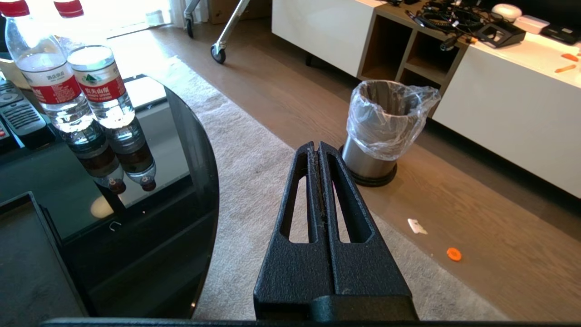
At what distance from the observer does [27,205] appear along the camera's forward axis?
1.343ft

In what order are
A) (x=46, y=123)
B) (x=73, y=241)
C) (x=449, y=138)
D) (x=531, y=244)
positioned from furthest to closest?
1. (x=449, y=138)
2. (x=531, y=244)
3. (x=46, y=123)
4. (x=73, y=241)

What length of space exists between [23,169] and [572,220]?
1.52m

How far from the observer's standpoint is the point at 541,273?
88.9cm

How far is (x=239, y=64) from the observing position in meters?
1.62

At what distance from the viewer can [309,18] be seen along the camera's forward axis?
55.32 inches

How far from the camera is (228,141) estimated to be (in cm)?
119.1

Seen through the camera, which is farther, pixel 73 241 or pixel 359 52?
pixel 359 52

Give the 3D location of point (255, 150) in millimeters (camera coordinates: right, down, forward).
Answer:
(-135, -77, 1168)

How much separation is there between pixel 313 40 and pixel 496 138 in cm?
91.7

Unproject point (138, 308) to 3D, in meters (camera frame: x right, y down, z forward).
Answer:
(-0.169, 0.154, 0.330)

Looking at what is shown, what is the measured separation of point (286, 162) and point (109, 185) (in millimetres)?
734

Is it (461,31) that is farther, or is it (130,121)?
(461,31)

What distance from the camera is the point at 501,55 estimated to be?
907 millimetres

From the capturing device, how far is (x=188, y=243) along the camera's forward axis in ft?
1.28

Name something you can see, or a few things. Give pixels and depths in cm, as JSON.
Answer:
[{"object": "black tray", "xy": [27, 263], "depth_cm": 35.6}, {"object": "trash bin", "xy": [381, 126], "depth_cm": 86.6}]

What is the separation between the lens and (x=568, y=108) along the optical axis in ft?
2.77

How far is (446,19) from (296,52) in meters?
0.89
